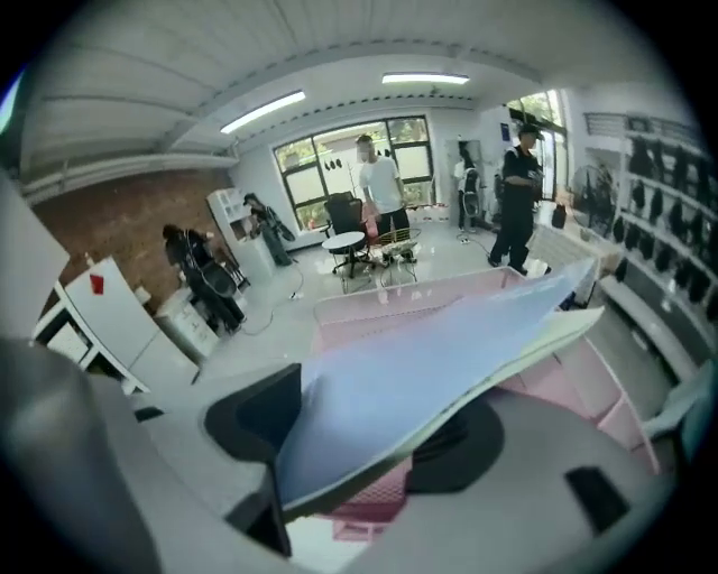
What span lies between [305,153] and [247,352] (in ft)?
13.34

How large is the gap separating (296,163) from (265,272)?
2613 millimetres

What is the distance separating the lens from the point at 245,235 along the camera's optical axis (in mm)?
3356

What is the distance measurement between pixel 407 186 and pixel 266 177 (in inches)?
130.00

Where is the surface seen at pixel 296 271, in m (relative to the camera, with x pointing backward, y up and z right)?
(-3.118, 0.303, -1.000)

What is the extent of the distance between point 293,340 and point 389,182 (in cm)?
209.5

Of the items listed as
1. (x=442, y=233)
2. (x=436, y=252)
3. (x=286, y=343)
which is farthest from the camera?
(x=442, y=233)

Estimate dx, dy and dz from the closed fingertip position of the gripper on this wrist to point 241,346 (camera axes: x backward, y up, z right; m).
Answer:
(-1.624, -0.640, -1.252)

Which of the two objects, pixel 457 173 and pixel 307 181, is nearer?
pixel 457 173

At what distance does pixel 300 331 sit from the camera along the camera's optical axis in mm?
1782

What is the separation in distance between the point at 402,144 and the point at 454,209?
1905 millimetres

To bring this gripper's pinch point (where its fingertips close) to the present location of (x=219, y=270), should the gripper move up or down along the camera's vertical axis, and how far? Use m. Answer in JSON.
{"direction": "up", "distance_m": 0.257}

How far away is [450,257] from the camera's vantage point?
2302 mm

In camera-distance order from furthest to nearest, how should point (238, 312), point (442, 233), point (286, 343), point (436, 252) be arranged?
point (442, 233) → point (436, 252) → point (238, 312) → point (286, 343)

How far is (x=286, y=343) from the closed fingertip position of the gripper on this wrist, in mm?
1766

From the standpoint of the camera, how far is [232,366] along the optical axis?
1511mm

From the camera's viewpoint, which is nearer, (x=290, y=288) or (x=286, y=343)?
(x=286, y=343)

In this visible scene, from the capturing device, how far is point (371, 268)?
2.54 meters

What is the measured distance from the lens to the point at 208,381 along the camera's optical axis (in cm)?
135.6

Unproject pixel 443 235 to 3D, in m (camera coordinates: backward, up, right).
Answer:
(-2.920, 0.993, 1.798)

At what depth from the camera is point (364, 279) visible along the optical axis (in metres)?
2.33

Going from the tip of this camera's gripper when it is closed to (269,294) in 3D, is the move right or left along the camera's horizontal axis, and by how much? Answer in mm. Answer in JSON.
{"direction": "left", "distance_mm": 1302}

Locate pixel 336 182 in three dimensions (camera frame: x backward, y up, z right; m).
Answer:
(-3.583, 2.478, -0.318)

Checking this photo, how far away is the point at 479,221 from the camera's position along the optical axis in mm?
3015

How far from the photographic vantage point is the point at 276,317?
207.3 cm

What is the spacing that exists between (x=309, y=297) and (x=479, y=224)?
3746 millimetres

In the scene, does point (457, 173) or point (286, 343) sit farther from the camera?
point (457, 173)
